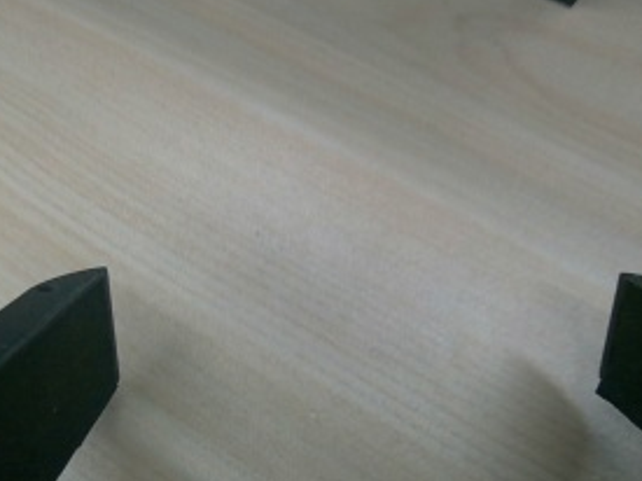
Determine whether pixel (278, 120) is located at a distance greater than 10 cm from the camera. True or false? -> true
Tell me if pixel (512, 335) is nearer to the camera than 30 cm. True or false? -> true
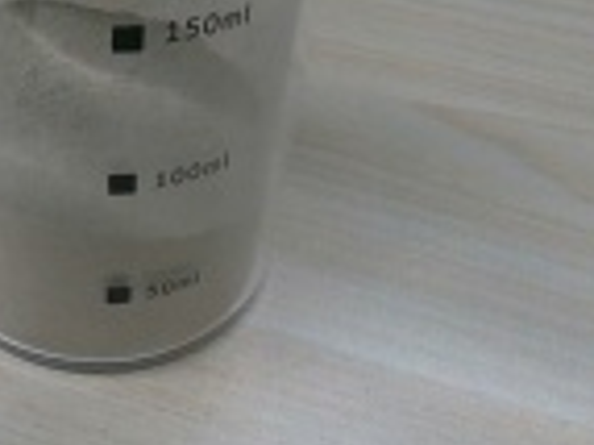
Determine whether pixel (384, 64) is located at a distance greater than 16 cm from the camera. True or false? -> true
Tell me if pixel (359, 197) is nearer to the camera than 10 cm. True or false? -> false
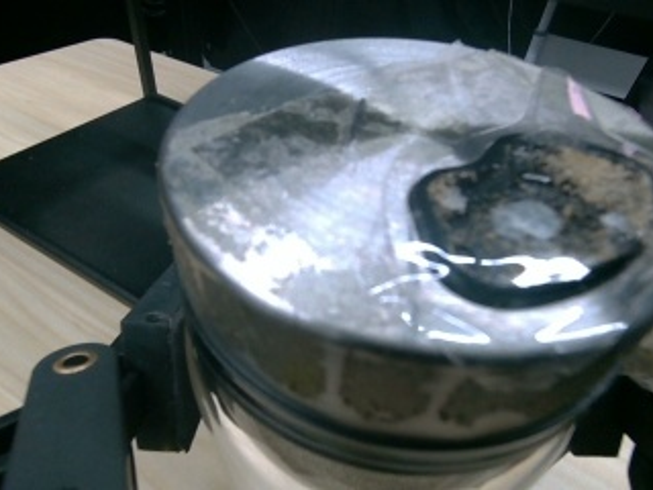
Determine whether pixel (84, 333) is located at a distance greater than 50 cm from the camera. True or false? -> false
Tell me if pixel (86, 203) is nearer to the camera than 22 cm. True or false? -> false
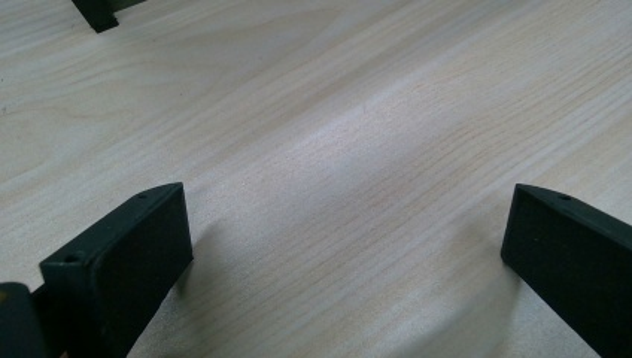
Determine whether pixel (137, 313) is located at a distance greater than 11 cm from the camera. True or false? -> false
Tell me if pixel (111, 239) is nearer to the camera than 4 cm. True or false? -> false
